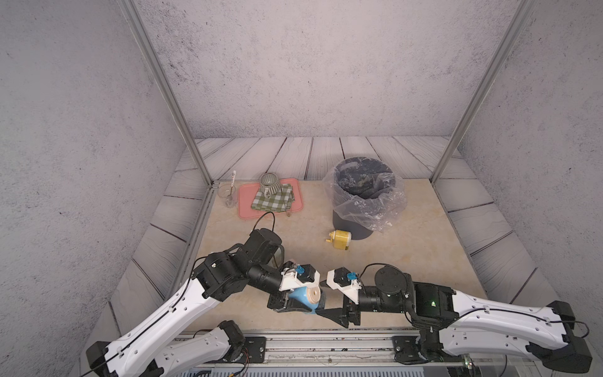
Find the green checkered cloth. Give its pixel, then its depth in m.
(283, 200), 1.132 m
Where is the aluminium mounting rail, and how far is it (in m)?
(251, 349), 0.742 m
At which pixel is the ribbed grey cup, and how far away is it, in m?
(270, 186), 1.112 m
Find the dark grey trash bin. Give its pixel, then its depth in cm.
(363, 187), 97.4 cm
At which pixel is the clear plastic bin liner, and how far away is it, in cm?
(365, 188), 99.1 cm
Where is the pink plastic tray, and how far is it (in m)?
(247, 191), 1.188 m
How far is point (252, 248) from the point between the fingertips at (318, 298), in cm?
23.1
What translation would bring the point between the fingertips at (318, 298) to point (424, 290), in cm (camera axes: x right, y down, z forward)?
22.3, -5.6, -9.0
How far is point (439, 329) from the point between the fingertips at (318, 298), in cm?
26.7
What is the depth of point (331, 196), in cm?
94.2
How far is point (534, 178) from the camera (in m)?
0.717
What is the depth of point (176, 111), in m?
0.950
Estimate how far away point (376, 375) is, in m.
0.708
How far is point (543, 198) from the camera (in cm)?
68.9
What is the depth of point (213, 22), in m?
0.757
